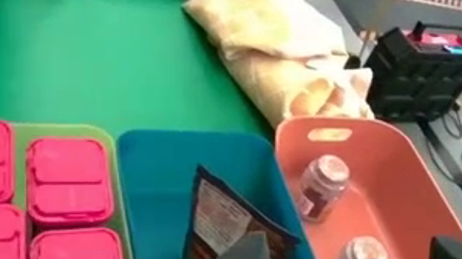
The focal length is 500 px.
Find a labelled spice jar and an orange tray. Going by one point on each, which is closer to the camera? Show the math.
Labelled spice jar: pixel (325, 179), depth: about 44.1 cm
Orange tray: pixel (393, 207), depth: about 49.5 cm
Comparison: 44.1 < 49.5
Answer: labelled spice jar
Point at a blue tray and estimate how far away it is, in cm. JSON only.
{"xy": [159, 156], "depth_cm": 40.4}
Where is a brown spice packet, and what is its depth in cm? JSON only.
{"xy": [226, 218], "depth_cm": 33.5}
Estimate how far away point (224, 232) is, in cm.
34.6
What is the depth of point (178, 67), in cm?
55.8
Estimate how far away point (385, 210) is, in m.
0.50
